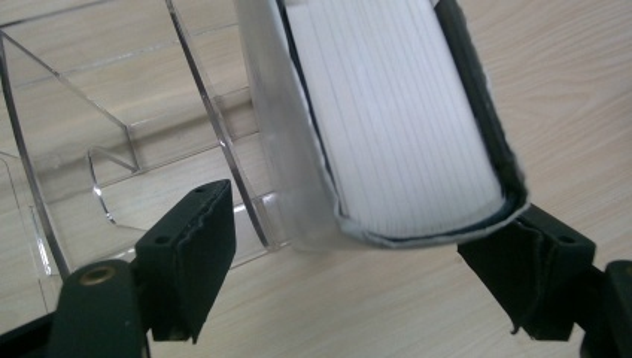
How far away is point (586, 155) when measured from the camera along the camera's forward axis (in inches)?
12.31

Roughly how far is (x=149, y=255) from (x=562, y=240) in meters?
0.084

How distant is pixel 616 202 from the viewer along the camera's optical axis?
0.306 metres

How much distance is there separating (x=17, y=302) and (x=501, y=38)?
479 mm

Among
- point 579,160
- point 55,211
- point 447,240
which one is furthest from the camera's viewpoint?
point 579,160

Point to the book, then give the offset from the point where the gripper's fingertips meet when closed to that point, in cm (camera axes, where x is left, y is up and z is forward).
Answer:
[395, 118], offset (-0.7, 2.0, -4.6)

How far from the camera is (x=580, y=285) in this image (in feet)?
0.218

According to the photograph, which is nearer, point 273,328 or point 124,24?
point 273,328

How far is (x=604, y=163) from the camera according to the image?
313 millimetres

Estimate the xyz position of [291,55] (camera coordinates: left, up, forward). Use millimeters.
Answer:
(5, 26, 67)

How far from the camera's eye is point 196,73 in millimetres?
153

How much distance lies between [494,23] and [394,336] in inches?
12.64

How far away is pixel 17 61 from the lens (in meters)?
0.165

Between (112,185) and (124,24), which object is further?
(124,24)

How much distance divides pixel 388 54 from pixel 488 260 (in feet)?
0.196

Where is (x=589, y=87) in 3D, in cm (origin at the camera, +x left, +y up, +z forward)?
(-28.0, 9.4, 32.9)

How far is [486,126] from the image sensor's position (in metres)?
0.068

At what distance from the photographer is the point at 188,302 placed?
0.069m
